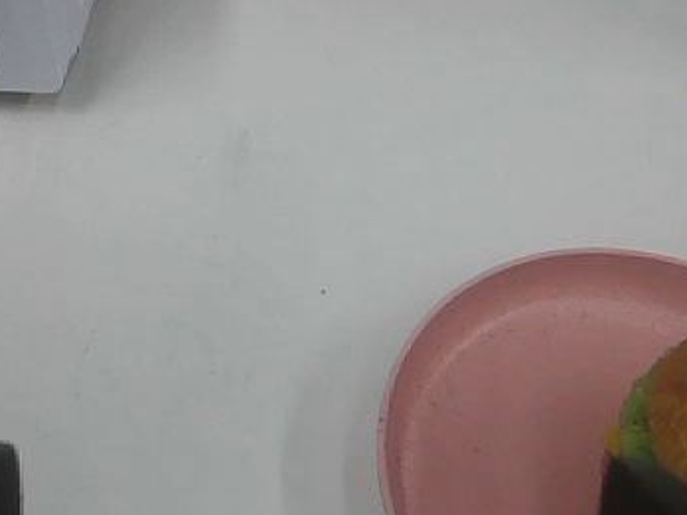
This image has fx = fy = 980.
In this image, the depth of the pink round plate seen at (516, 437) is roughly 403 mm.
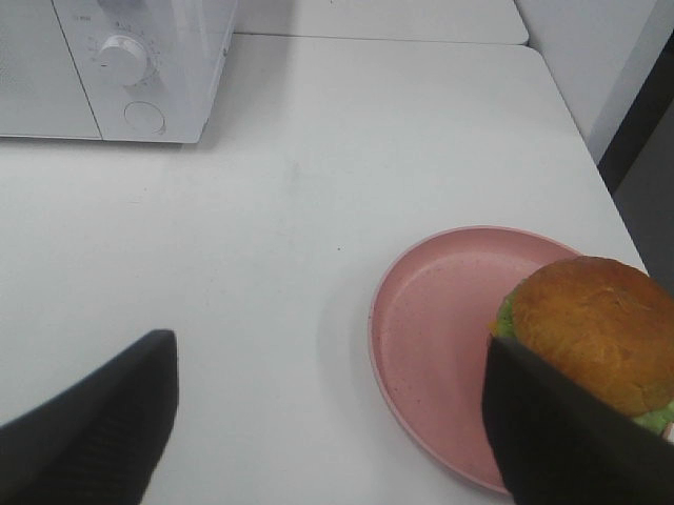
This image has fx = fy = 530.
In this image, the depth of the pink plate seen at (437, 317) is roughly 406 mm.
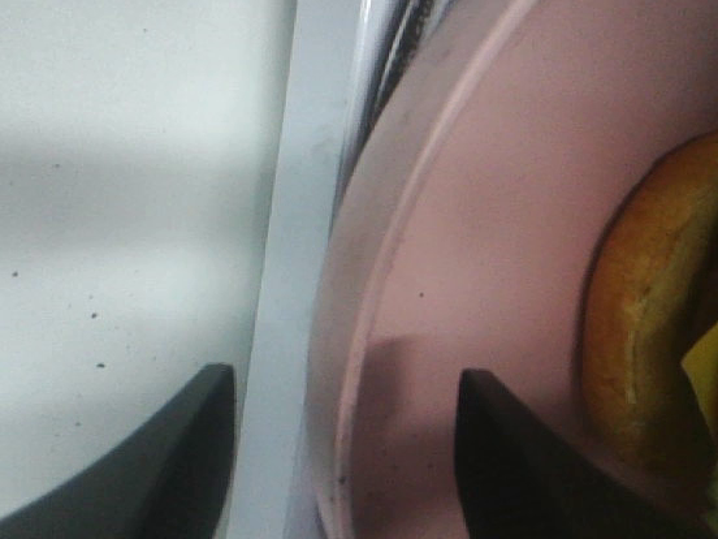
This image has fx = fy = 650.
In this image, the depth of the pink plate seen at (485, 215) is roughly 150 mm.
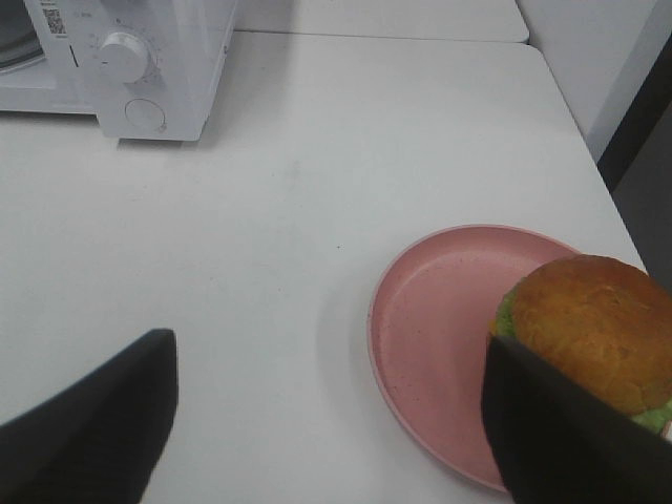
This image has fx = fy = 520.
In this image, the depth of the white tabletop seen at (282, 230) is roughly 464 mm.
